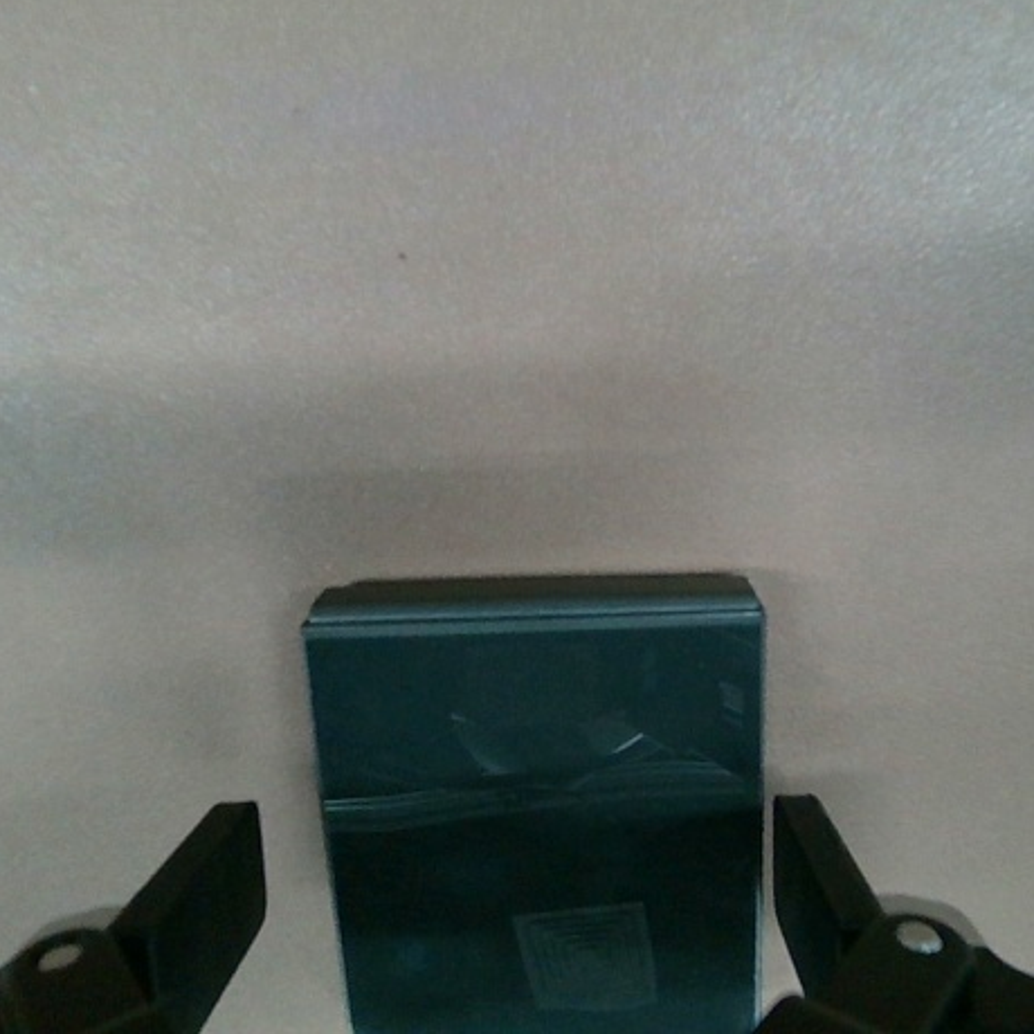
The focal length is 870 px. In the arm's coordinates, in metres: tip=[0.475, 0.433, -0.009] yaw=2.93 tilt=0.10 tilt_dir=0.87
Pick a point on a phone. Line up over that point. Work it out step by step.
Phone: pixel (536, 799)
Where the gripper would land: (518, 814)
Offset right in the picture ≈ 0.006 m
Offset up in the picture ≈ 0.016 m
Picture right, in the arm's axes = (cos(yaw), sin(yaw)) = (cos(2.93), sin(2.93)) = (-0.978, 0.210)
Picture up, in the arm's axes = (-sin(yaw), cos(yaw)) = (-0.210, -0.978)
Move = offset right × picture right + offset up × picture up = 0.006 × (-0.978, 0.210) + 0.016 × (-0.210, -0.978) = (-0.009, -0.014) m
Goal = tip + move = (0.475, 0.433) + (-0.009, -0.014) = (0.466, 0.419) m
Length of the move = √((-0.009)² + (-0.014)²) = 0.017 m
Already lined up (within 0.02 m)? 0.017 < 0.02, so yes
